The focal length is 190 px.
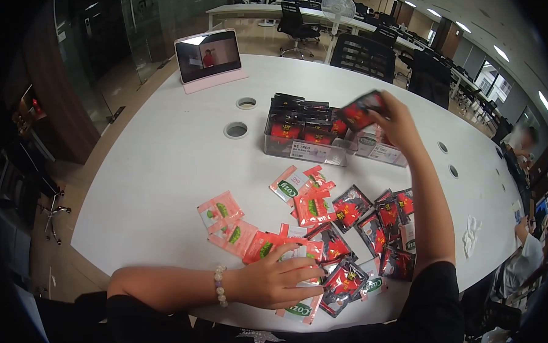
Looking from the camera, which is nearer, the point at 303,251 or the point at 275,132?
the point at 303,251

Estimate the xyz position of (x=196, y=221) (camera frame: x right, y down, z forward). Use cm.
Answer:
(-14.9, 9.6, 33.0)

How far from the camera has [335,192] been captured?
0.382 m

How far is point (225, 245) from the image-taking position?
0.310 m

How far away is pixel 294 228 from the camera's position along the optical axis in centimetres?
33.8

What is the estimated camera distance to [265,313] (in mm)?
247

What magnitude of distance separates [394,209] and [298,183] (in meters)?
0.234

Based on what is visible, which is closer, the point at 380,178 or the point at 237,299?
the point at 237,299

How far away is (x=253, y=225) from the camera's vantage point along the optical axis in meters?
0.338

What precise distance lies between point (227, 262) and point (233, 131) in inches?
12.59

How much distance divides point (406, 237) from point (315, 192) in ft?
0.783

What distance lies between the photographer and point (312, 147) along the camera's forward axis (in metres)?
0.396

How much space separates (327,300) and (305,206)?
185 mm

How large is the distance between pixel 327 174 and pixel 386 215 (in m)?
0.167

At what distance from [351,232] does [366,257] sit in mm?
61

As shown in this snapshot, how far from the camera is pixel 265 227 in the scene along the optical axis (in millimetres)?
338

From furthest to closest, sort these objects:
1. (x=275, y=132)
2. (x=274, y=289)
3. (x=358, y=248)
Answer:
(x=275, y=132)
(x=358, y=248)
(x=274, y=289)

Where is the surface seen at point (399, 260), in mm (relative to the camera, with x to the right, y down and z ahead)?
(263, 187, 294)

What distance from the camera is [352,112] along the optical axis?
32.2 cm

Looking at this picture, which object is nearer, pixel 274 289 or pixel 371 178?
pixel 274 289

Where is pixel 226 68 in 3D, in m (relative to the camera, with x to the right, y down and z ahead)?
(-0.186, -0.404, 0.640)

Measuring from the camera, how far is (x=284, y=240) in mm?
316

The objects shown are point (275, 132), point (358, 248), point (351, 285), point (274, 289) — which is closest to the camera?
point (274, 289)
